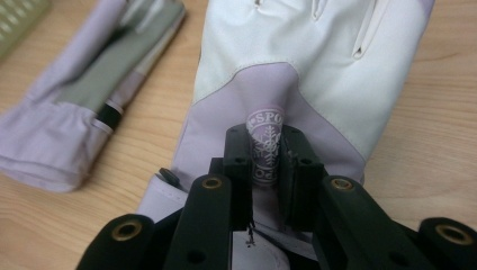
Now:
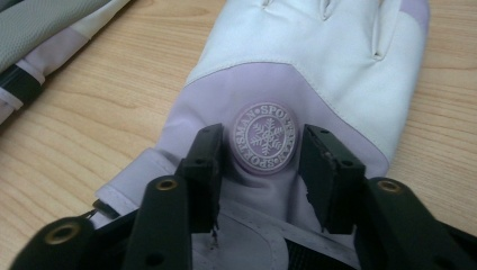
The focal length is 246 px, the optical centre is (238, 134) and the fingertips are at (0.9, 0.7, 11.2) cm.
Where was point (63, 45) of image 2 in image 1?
[131, 84]
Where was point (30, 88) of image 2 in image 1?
[115, 118]
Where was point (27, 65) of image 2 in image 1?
[112, 103]
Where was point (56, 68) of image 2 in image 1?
[128, 101]
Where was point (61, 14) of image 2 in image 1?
[128, 61]
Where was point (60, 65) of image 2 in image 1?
[130, 99]
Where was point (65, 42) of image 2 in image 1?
[132, 81]
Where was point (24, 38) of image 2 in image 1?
[108, 84]
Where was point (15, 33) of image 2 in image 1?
[102, 81]
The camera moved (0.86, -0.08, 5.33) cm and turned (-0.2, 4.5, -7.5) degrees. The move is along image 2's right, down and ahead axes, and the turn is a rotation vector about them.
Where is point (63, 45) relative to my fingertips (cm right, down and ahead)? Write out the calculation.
Match in image 1: (131, 84)
Lens distortion: small
With the camera's turn undone = (131, 84) rotated by (0.2, -4.5, 7.5) degrees = (115, 66)
Disparity in x = 115 − 63 = 52 px
Pixels from centre = 115 − 238 = -123 px
Depth = (focal length × move right − pixels from centre × move ahead) ÷ disparity = (246 × 0.86 − (-123) × 5.33) ÷ 52 = (211.56 − (-655.59)) ÷ 52 = 867.15 ÷ 52 = 16.7 cm
Right of the camera = (x − centre x) × depth ÷ focal length = (63 − 238) × 16.7 ÷ 246 = -11.9 cm
Down from the camera = (y − centre y) × depth ÷ focal length = (45 − 134) × 16.7 ÷ 246 = -6.0 cm
From the fingertips = (right, down, depth) − fingertips = (-11.9, -6.0, 16.7) − (0.9, 0.7, 11.2) = (-12.8, -6.7, 5.5) cm
Between the fingers? no
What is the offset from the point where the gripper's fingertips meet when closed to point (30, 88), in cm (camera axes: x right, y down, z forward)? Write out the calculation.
Match in image 1: (115, 118)
Lens distortion: small
With the camera's turn undone = (115, 118) rotated by (0.2, -4.5, 7.5) degrees = (93, 98)
Disparity in x = 93 − 30 = 63 px
Pixels from centre = 93 − 238 = -145 px
Depth = (focal length × move right − pixels from centre × move ahead) ÷ disparity = (246 × 0.86 − (-145) × 5.33) ÷ 63 = (211.56 − (-772.85)) ÷ 63 = 984.41 ÷ 63 = 15.6 cm
Right of the camera = (x − centre x) × depth ÷ focal length = (30 − 238) × 15.6 ÷ 246 = -13.2 cm
Down from the camera = (y − centre y) × depth ÷ focal length = (88 − 134) × 15.6 ÷ 246 = -2.9 cm
From the fingertips = (right, down, depth) − fingertips = (-13.2, -2.9, 15.6) − (0.9, 0.7, 11.2) = (-14.1, -3.6, 4.4) cm
Between the fingers? no
